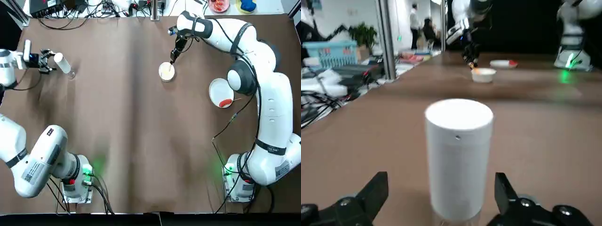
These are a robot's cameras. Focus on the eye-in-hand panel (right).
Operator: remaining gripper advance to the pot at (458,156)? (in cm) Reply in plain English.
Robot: In the pointing direction, the distance still to close between the jaws and the pot at (458,156) is 0.9 centimeters.
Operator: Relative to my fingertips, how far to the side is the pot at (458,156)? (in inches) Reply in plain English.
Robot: The side-to-side move that centers the gripper on the pot at (458,156) is 0.5 inches to the right.
